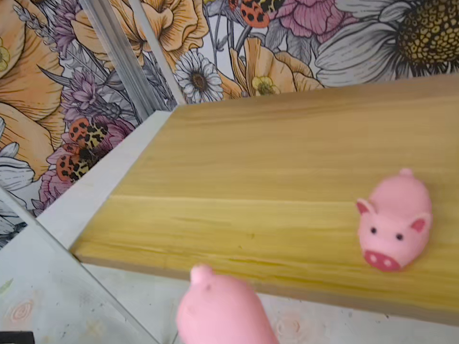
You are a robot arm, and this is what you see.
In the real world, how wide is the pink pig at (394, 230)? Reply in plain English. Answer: The physical width of the pink pig at (394, 230) comes out to 1.5 in.
